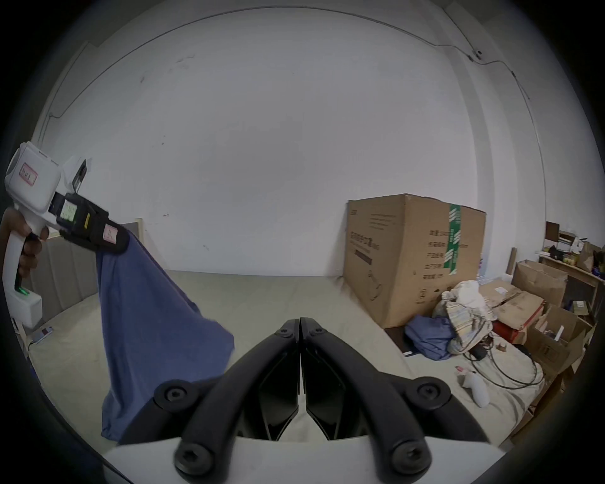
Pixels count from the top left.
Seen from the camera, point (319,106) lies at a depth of 97.9 cm.
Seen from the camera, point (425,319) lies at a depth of 51.1 cm.
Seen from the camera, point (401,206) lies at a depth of 53.4 cm.
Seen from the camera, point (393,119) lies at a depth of 101.7 cm.
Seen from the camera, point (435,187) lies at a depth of 113.9 cm.
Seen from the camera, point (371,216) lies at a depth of 78.0 cm.
